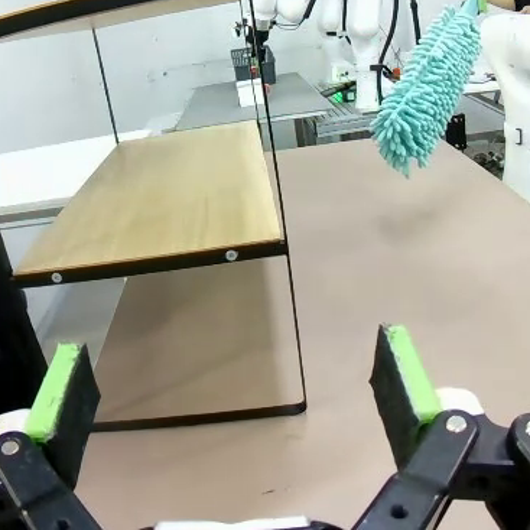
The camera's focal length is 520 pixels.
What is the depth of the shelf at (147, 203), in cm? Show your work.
Physical size ≈ 19.1 cm
Opposite edges: (58, 216), (271, 186)
Size in pixels = √((271 - 58)² + (216 - 186)²) = 215 px
Distance from the camera = focal length · physical size / size in pixels = 520 · 19.1 / 215 = 46.2 cm
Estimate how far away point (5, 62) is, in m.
2.312
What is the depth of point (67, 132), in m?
2.894
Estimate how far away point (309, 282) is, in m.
0.595
